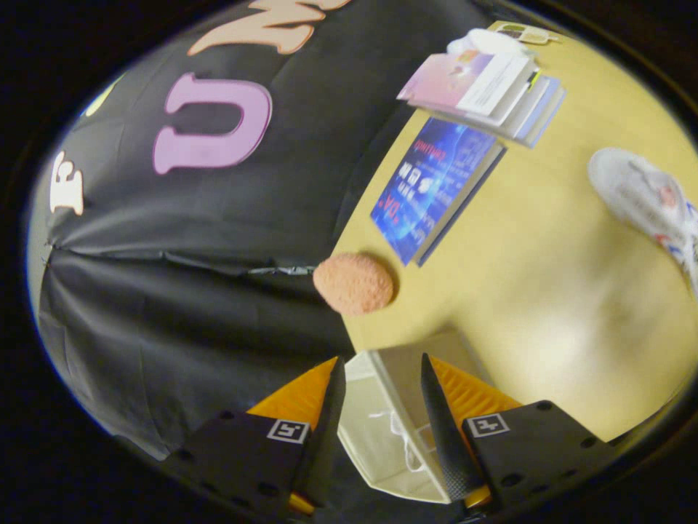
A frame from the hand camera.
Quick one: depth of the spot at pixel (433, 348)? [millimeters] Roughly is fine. 261 mm or so.
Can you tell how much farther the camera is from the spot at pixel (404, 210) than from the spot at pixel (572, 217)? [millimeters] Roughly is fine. That's about 208 mm.
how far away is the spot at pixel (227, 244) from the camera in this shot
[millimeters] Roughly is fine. It's 668 mm away.
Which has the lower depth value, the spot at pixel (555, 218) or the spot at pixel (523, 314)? It's the spot at pixel (555, 218).
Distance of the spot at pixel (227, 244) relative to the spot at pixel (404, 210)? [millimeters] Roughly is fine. I get 549 mm.
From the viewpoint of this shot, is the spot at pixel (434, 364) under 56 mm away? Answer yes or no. No.
